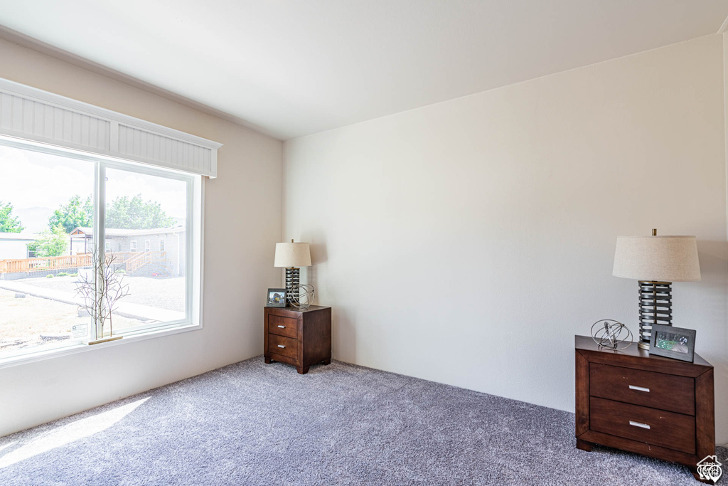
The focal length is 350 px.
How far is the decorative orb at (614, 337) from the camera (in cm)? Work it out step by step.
Edges: (591, 335), (632, 335)
True size ≈ 29.8 cm
Apparent size = 632 − 591 = 41 px
Depth = focal length × true size / apparent size = 350 × 29.8 / 41 = 254.4 cm
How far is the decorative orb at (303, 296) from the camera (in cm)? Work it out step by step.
Edges: (288, 296), (315, 296)
True size ≈ 32.0 cm
Apparent size = 315 − 288 = 27 px
Depth = focal length × true size / apparent size = 350 × 32.0 / 27 = 414.8 cm
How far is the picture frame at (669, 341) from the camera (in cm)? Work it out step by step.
Edges: (650, 339), (694, 346)
True size ≈ 25.8 cm
Apparent size = √((694 − 650)² + (346 − 339)²) = 45 px
Depth = focal length × true size / apparent size = 350 × 25.8 / 45 = 200.7 cm
